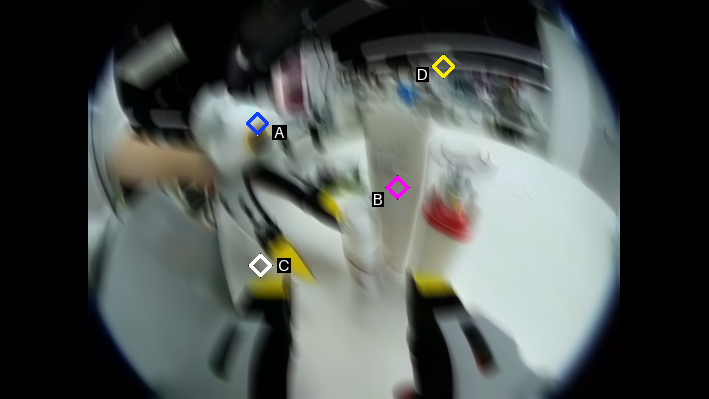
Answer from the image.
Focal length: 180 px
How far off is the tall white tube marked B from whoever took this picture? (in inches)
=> 5.3 inches
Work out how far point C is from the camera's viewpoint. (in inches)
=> 9.6 inches
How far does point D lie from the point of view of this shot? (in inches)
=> 139.9 inches
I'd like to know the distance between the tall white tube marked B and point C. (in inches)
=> 9.4 inches
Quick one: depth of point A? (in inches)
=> 4.9 inches
